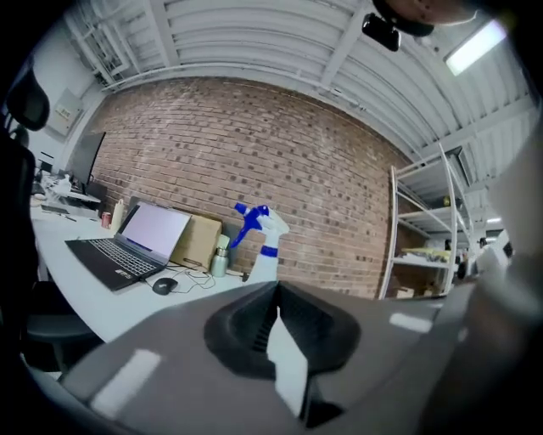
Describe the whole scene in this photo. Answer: A wide-angle view shows an indoor workspace with an open laptop, a mouse and a spray bottle with a blue trigger on or near a white desk. Behind them is a brick wall under a white metal ceiling, with a white shelving unit to the right. Dark gripper fingers are at the bottom center.
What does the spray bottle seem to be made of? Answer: Plastic
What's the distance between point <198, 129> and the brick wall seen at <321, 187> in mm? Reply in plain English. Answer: Approximately 1064mm.
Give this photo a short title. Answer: Gripper's view of a brick-walled workspace
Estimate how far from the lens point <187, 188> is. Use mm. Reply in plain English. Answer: I'd estimate 756mm.
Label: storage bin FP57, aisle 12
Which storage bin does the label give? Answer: The label gives storage bin FP57.
